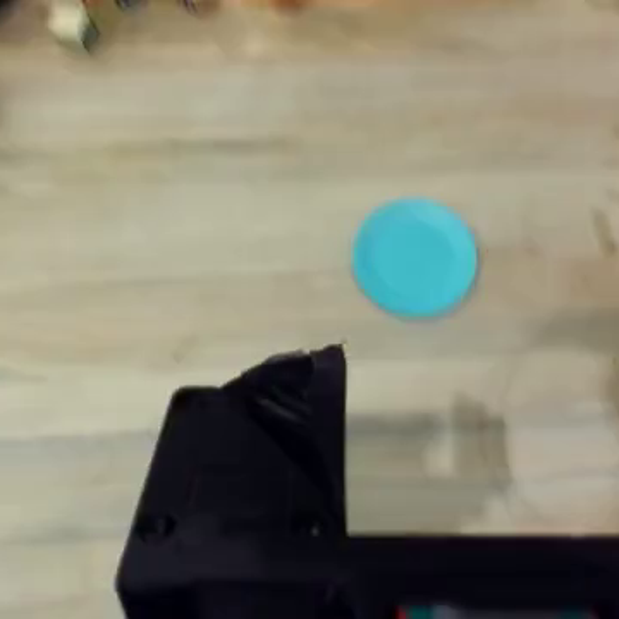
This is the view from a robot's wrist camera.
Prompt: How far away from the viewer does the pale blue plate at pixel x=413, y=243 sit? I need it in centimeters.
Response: 58.6

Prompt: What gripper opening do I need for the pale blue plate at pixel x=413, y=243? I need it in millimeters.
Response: 115

